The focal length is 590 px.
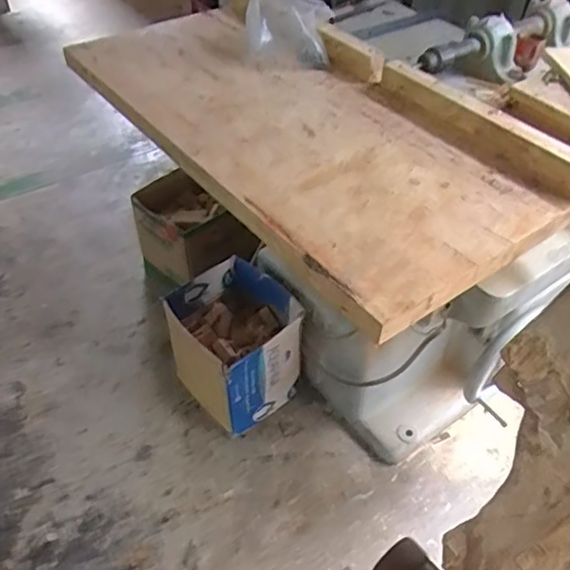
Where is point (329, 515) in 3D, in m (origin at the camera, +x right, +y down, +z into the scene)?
(0.105, 0.540, 1.368)

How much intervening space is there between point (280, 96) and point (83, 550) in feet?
3.455

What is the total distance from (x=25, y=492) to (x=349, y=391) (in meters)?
0.807

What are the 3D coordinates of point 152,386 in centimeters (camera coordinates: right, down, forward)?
(-36.2, 27.7, 162.2)

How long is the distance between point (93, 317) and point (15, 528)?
0.626m

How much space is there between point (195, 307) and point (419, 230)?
81.8 centimetres

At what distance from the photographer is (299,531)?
1349mm

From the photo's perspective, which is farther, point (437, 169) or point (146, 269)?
point (146, 269)

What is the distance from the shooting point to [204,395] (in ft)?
5.206

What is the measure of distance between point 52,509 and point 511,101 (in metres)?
1.336

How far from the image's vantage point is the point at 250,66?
1222 mm

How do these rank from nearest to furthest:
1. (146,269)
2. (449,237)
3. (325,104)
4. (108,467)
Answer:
(449,237) < (325,104) < (108,467) < (146,269)

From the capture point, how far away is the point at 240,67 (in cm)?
121.5

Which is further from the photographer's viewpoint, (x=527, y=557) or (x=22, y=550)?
(x=22, y=550)

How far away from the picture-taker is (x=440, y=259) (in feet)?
2.601

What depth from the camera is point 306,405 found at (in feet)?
5.231

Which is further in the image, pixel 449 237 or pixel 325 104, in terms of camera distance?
pixel 325 104

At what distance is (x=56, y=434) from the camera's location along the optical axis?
1.496 metres

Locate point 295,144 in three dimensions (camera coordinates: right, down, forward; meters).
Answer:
(0.018, -0.236, 1.003)

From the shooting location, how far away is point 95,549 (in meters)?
1.309

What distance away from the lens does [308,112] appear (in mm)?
1066

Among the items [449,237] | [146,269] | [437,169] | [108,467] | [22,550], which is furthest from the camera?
[146,269]

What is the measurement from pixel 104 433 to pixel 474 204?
1104 millimetres
